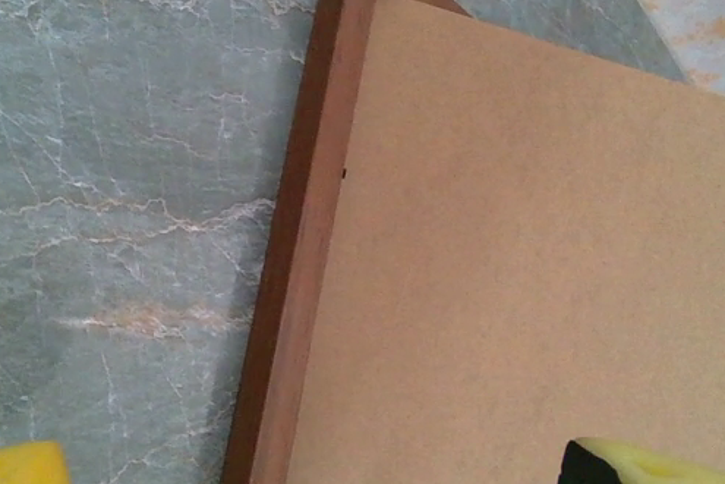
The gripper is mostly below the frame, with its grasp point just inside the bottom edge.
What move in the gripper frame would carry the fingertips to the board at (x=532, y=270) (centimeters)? 8.6cm right; 3.1cm down; 13.3cm forward
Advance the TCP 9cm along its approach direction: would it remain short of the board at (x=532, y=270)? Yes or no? yes
